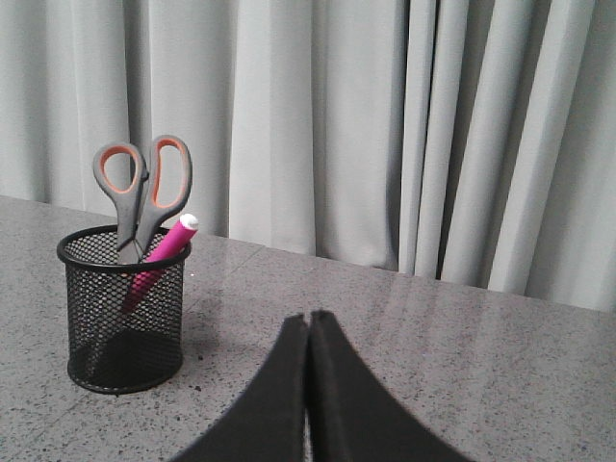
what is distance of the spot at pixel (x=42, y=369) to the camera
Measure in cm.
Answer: 34.6 cm
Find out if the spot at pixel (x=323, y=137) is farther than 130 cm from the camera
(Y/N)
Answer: N
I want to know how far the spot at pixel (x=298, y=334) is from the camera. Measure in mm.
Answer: 99 mm
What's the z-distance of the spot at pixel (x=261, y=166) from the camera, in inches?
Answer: 24.6 in
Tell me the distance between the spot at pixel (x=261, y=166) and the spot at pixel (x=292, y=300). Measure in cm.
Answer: 20.5 cm
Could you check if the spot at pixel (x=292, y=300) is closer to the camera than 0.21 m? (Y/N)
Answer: N
